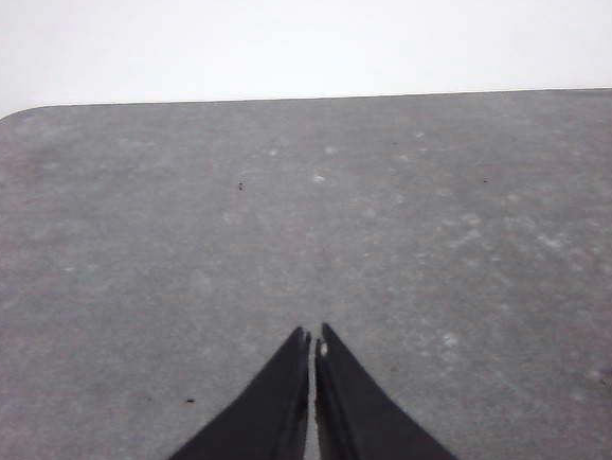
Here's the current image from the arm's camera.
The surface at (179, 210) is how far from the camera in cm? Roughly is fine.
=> ~43 centimetres
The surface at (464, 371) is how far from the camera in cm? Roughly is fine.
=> ~27 centimetres
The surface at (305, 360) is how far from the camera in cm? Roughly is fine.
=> ~11 centimetres
